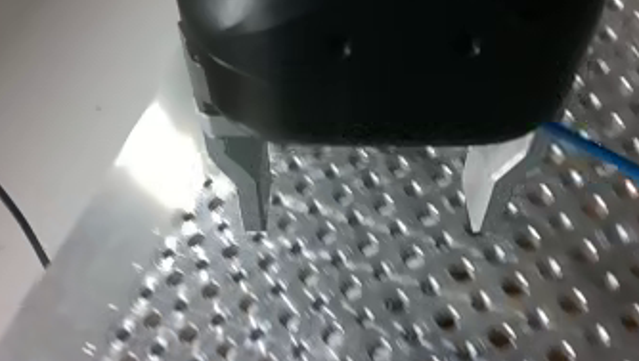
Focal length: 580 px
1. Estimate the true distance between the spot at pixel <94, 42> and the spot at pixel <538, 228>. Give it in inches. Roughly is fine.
About 58 in, straight-line.
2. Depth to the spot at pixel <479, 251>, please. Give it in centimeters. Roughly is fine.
Close to 23 cm.
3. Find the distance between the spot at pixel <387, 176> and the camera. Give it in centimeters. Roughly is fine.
Close to 26 cm.
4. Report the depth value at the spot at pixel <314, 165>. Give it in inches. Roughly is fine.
Maybe 11 in.
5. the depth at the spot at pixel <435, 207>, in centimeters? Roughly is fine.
The camera is 24 cm from the spot at pixel <435, 207>.
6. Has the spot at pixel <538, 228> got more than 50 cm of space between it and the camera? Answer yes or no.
No
